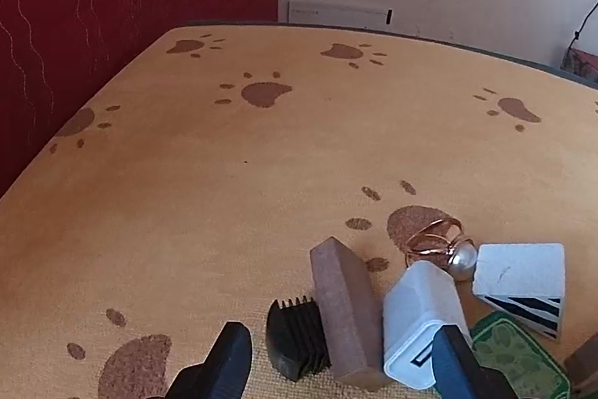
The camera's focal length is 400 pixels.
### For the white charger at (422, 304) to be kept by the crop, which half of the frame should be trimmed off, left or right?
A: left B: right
A: left

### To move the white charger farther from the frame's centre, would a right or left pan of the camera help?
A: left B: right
A: left

